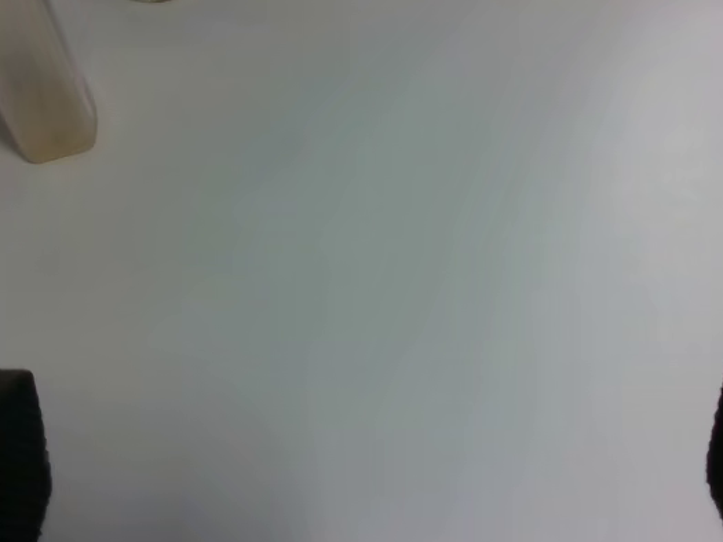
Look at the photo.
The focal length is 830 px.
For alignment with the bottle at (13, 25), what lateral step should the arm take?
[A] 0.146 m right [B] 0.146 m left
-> [B] 0.146 m left
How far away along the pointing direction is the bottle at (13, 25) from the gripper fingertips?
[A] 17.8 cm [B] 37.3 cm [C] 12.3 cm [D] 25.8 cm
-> [D] 25.8 cm
